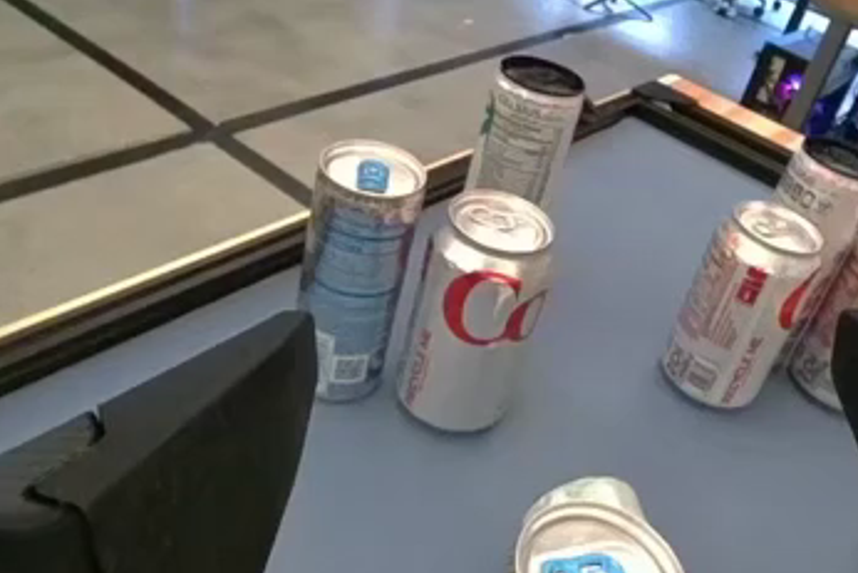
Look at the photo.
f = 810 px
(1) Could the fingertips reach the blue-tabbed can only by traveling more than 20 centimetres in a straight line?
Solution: Yes
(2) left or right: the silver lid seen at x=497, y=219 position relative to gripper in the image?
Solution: Left
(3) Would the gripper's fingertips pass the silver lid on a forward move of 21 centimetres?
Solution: No
